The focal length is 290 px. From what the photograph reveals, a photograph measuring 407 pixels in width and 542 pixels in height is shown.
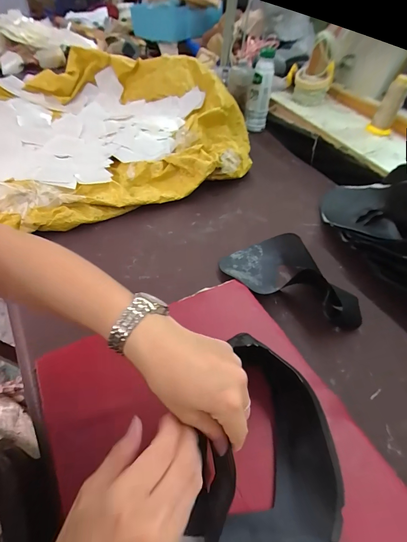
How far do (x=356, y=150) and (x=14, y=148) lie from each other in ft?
2.390

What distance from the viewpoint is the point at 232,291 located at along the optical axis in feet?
1.451

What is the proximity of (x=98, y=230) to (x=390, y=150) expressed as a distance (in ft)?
2.172

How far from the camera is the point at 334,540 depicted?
0.256 m

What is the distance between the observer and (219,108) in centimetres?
67.7

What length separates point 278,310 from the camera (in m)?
0.448

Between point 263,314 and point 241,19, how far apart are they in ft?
3.563

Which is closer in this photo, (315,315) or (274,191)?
(315,315)

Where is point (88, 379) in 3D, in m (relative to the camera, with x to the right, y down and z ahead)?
(-0.136, 0.129, 0.344)

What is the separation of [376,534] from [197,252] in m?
0.404

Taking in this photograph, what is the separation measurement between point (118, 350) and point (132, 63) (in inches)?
35.02

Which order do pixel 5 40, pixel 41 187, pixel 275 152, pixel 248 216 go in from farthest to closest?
pixel 5 40
pixel 275 152
pixel 248 216
pixel 41 187

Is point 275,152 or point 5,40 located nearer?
point 275,152

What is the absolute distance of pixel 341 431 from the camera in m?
0.324

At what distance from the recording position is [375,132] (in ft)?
2.402

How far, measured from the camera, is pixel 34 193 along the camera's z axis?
1.623 ft

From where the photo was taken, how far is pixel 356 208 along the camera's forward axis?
58.7 centimetres

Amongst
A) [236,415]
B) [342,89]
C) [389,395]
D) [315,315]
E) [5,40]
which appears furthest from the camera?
[5,40]

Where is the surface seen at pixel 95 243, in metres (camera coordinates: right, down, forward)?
(-0.191, -0.049, 0.512)

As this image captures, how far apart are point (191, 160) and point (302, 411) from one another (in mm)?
476

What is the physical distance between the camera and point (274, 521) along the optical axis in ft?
0.872

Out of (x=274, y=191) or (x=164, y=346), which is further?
(x=274, y=191)

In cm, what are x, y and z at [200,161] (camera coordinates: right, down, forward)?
(-0.6, -22.1, 58.5)
